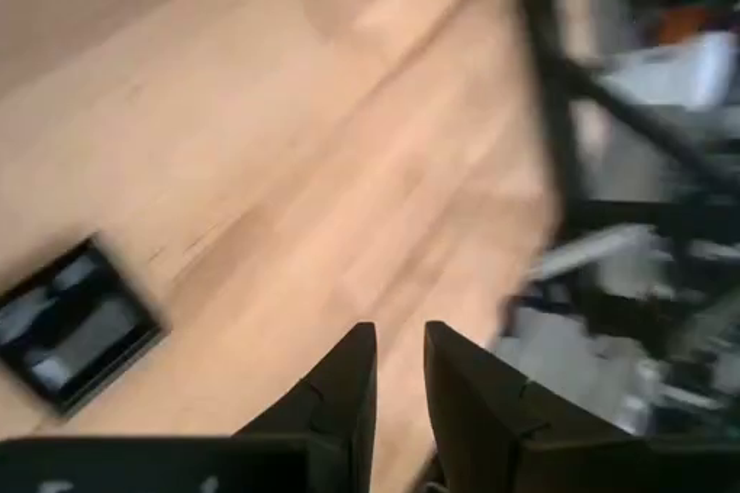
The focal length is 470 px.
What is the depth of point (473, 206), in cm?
47.0
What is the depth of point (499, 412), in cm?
6.5
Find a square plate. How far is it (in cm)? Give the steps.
Pixel: (64, 322)
Opposite edges: (26, 278), (107, 379)
Apparent size = sqrt((107 - 26)^2 + (379 - 278)^2) = 129 px
Real size: about 5.7 cm
Distance = focal length * real size / apparent size = 470 * 5.7 / 129 = 20.8 cm
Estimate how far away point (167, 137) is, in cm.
23.3
